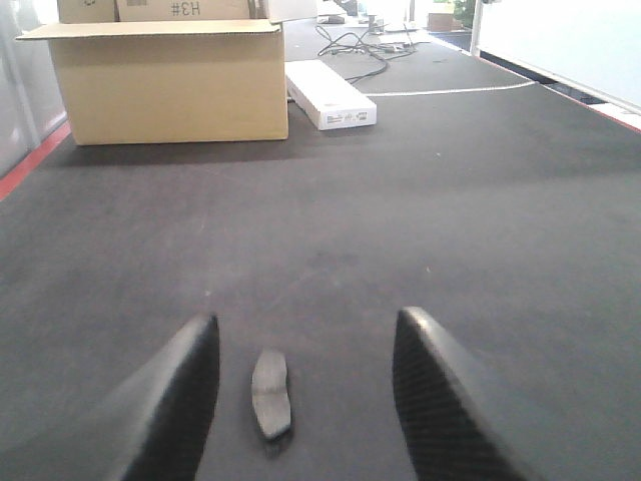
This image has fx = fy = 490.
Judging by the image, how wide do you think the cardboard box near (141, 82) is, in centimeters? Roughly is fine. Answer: 24 centimeters
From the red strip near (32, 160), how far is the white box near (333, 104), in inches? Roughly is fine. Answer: 25 inches
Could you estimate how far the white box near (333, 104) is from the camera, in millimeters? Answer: 1139 millimeters
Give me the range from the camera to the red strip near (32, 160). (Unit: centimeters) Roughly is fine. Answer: 100 centimeters
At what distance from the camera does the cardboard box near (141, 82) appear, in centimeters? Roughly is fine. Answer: 99 centimeters
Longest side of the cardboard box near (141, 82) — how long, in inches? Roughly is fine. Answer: 17 inches
